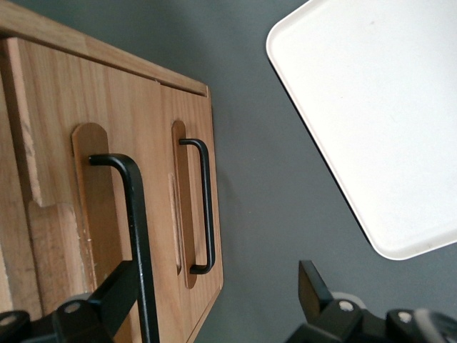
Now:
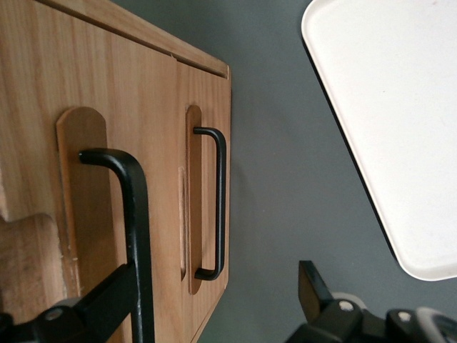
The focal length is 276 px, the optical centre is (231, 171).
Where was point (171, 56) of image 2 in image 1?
[156, 80]
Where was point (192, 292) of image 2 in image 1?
[188, 286]
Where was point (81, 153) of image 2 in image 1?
[90, 157]
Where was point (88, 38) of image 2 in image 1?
[91, 71]
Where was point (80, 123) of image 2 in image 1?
[88, 135]
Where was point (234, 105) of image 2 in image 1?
[215, 119]
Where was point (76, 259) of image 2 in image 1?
[89, 240]
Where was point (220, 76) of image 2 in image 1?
[200, 95]
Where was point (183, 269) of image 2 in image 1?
[179, 265]
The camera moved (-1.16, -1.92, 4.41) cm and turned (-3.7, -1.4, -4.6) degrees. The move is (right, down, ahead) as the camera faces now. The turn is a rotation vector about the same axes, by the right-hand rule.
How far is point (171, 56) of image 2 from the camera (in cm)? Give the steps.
Same point in image 1: (156, 80)
Lens distortion: small
Without the rotation = (156, 80) rotated by (3.7, 1.4, 4.6) degrees = (170, 55)
Shift in x = 170 - 171 = -1 px, too small to triangulate
Depth by eye ≈ 23.7 cm
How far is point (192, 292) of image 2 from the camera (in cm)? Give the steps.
Same point in image 1: (188, 286)
Lens distortion: small
Without the rotation = (188, 286) rotated by (3.7, 1.4, 4.6) degrees = (188, 262)
Shift in y = 262 - 292 = -30 px
Pixels from centre = 262 - 171 = 91 px
Depth = (focal length · move down - pixels from centre · move ahead) / shift = (276 · (-1.92) - 91 · 4.41) / (-30) = (-529.92 - 401.31) / (-30) = -931.23 / (-30) = 31.0 cm
